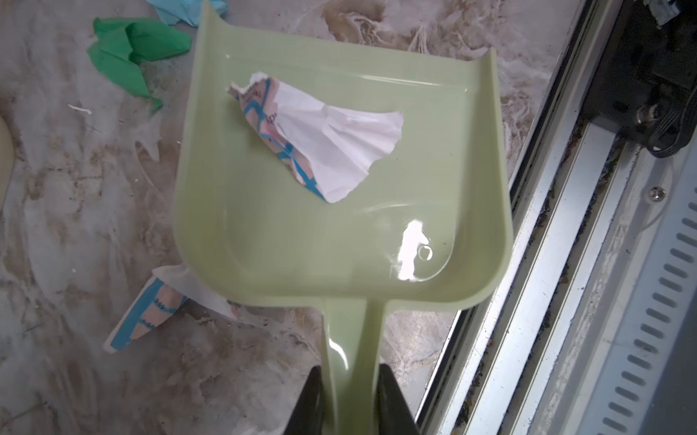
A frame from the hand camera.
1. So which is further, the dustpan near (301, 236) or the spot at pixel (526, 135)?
The spot at pixel (526, 135)
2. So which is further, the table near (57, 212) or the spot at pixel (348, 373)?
The table near (57, 212)
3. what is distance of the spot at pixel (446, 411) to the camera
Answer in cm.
18 cm
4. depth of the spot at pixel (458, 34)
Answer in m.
0.20 m
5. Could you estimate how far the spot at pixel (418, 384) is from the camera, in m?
0.18 m
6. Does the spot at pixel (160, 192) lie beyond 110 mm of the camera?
Yes
